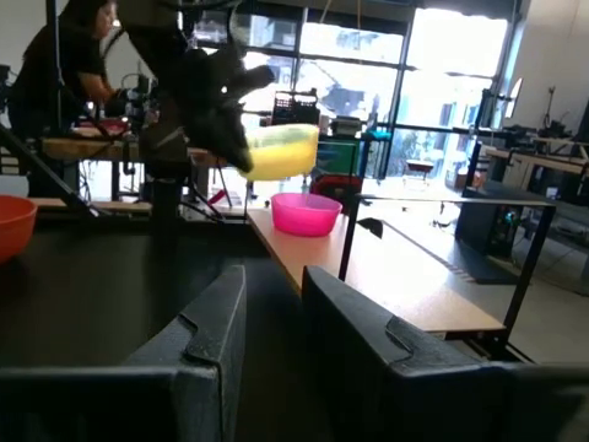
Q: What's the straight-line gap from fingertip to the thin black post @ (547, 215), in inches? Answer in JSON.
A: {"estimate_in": 15.6}
